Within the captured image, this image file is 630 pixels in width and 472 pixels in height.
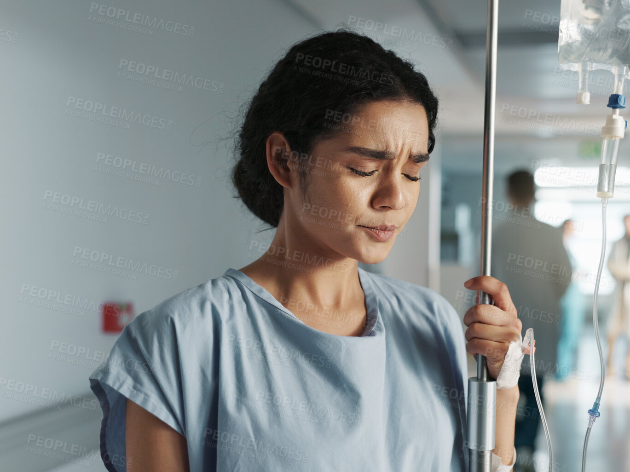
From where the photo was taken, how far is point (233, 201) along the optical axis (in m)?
2.69

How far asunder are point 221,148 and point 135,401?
1.94 meters

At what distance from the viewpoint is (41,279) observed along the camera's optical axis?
5.87 ft

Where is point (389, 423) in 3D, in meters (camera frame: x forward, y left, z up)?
(0.90, -0.11, -0.28)

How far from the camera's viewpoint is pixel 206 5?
243cm

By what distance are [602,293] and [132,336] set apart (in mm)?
8739

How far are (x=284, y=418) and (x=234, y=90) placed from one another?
2006 millimetres

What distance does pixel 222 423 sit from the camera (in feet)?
2.62

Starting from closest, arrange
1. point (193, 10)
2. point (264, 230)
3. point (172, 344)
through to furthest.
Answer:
point (172, 344)
point (264, 230)
point (193, 10)

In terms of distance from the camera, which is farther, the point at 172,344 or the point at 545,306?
the point at 545,306

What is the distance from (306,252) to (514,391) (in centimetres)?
40

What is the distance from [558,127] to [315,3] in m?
5.06

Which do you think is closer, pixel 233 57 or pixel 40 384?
pixel 40 384

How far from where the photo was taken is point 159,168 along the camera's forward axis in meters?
2.28

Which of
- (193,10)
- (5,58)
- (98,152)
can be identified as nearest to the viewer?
(5,58)

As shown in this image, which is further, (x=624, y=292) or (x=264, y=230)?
(x=624, y=292)

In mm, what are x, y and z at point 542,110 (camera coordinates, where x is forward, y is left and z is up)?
(6359, -2477, 1364)

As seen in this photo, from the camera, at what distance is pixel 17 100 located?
1.69 m

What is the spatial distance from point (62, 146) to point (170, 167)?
54cm

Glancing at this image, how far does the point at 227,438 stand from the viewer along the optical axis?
2.60ft

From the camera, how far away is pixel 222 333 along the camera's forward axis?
84 centimetres

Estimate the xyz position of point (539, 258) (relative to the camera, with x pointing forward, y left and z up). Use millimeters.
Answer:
(2938, -1128, -114)

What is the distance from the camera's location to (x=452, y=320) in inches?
40.7
